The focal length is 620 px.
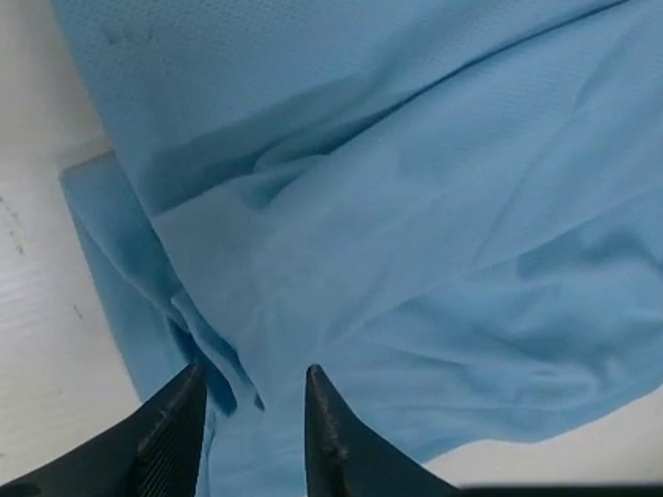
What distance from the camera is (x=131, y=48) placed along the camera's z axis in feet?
0.54

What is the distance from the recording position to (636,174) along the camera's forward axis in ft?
0.85

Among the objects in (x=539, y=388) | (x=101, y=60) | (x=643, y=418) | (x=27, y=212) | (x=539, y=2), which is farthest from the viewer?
(x=643, y=418)

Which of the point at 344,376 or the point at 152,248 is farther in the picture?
the point at 344,376

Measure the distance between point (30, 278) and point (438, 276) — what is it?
15.4 centimetres

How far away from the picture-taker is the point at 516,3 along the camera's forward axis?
0.20 meters

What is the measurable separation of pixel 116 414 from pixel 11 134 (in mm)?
111

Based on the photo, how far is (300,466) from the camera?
0.28 m

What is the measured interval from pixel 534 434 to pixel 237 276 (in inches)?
7.73

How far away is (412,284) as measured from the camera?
9.96 inches

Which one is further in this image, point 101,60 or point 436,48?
point 436,48

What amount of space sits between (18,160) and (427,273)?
155mm

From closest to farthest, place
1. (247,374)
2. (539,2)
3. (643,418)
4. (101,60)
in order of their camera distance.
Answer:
1. (101,60)
2. (539,2)
3. (247,374)
4. (643,418)

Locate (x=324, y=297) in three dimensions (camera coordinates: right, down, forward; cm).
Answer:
(-0.3, 1.9, 23.8)

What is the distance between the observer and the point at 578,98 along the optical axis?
229 millimetres

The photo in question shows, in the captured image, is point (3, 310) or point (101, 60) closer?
point (101, 60)

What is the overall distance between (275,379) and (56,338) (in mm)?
87

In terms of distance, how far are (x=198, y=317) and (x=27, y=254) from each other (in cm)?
5.8

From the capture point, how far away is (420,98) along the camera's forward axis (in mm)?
208

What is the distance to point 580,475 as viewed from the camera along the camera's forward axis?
0.40 meters

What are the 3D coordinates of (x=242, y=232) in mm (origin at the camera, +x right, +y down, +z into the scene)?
(-29, -5, 199)

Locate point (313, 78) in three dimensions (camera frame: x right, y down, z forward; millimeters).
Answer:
(-6, -51, 194)

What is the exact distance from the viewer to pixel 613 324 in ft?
1.07
